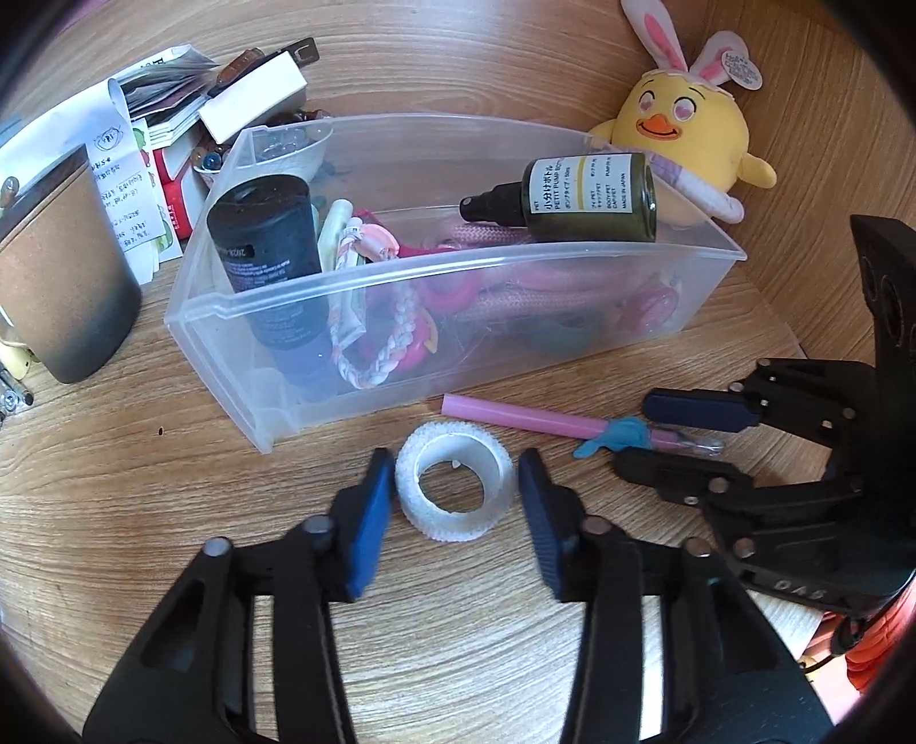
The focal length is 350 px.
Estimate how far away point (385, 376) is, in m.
0.121
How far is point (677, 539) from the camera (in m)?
0.122
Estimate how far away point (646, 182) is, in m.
0.106
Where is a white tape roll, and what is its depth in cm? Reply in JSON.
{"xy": [462, 443], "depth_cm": 11.8}
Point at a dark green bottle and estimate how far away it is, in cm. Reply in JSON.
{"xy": [587, 197], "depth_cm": 11.5}
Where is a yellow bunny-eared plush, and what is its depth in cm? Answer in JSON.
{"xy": [679, 117], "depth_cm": 21.0}
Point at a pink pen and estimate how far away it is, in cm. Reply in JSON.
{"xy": [459, 406], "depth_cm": 14.1}
